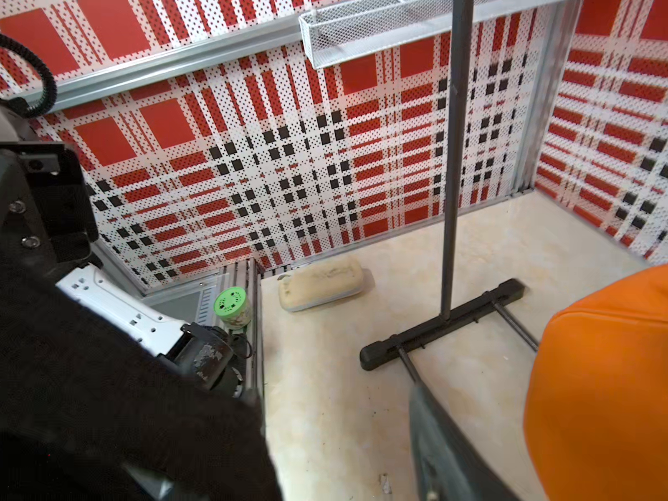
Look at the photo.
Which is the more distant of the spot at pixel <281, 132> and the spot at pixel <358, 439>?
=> the spot at pixel <281, 132>
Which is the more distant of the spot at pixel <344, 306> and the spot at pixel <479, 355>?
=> the spot at pixel <344, 306>
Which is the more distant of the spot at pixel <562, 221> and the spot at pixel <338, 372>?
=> the spot at pixel <562, 221>
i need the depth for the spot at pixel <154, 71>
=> about 43.7 cm
